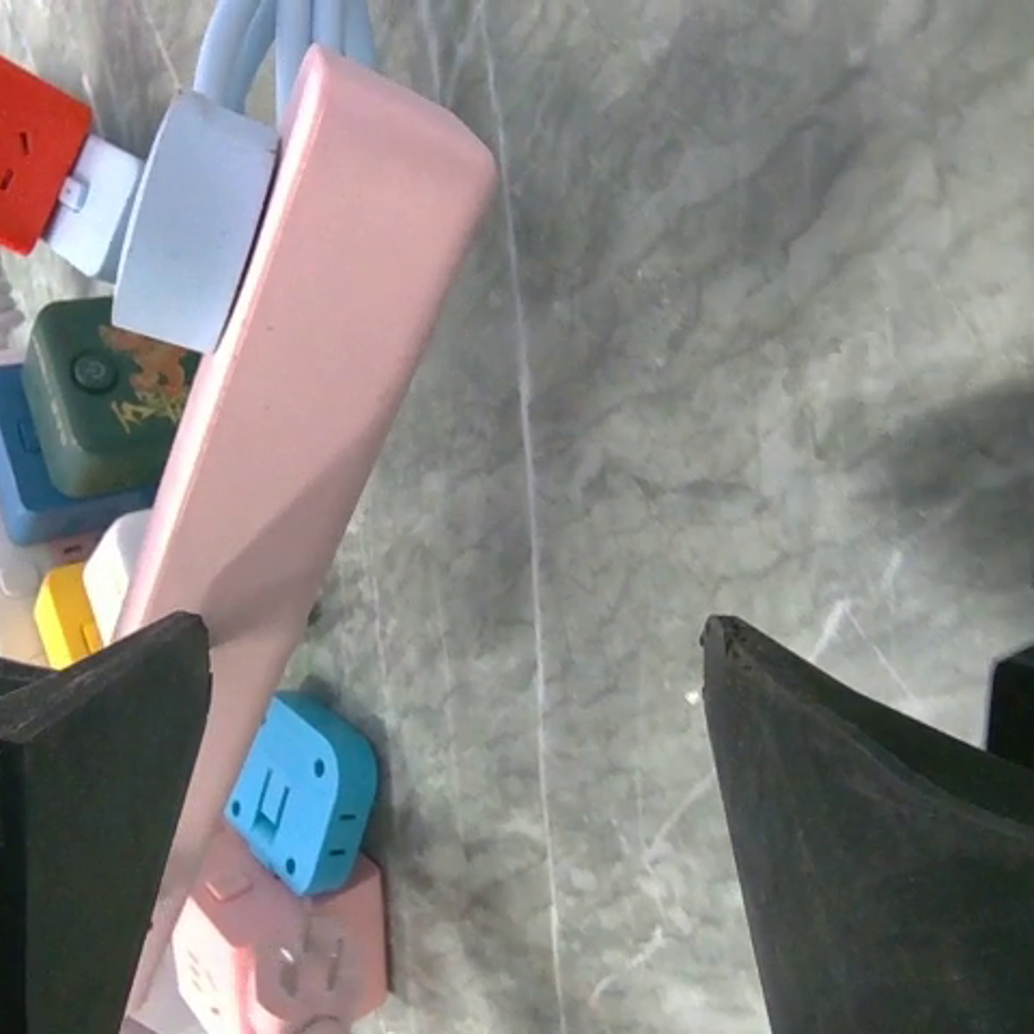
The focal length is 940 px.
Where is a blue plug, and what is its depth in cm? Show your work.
Position in the image: (302, 795)
Opposite edges: (276, 872), (337, 718)
Apparent size = sqrt((337 - 276)**2 + (872 - 718)**2) = 166 px
Real size ~ 5.8 cm
Distance from the camera = focal length * real size / apparent size = 940 * 5.8 / 166 = 32.8 cm
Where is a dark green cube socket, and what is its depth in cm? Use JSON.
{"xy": [106, 378], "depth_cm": 31.2}
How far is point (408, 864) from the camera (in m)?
0.321
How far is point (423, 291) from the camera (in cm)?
13.1
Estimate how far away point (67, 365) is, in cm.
30.9
